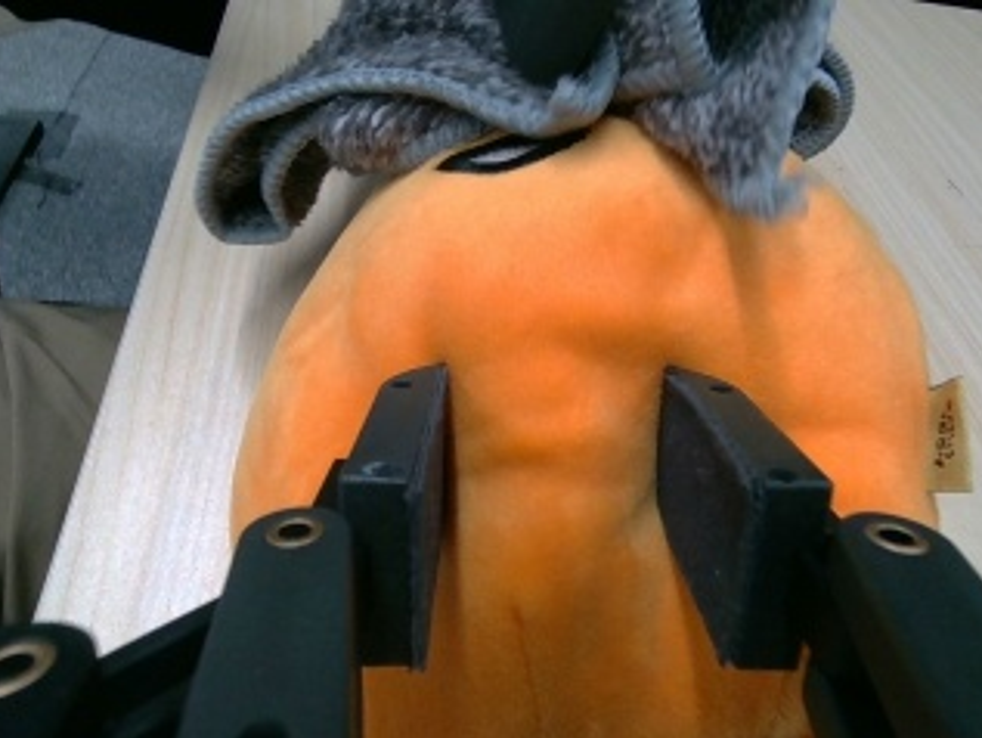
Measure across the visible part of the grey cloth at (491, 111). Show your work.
Actual size ≈ 14.1 cm
Opposite edges: (220, 126), (851, 93)
Size in the image = √((851 - 220)² + (126 - 93)²) = 632 px
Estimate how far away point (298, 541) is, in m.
0.066
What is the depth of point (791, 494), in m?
0.069
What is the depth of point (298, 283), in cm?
21.4
